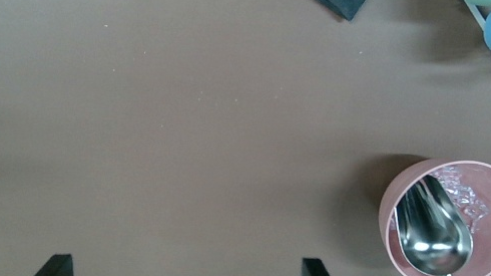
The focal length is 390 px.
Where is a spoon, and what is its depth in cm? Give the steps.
Location: (435, 236)
Edges: (422, 272), (471, 240)
Size in pixels = √((471 - 422)² + (272 - 240)²) = 59 px
True size ≈ 8.3 cm
Distance from the camera = focal length × true size / size in pixels = 390 × 8.3 / 59 = 54.9 cm
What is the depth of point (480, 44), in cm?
57.5
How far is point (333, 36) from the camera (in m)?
0.57
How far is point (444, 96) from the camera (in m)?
0.59
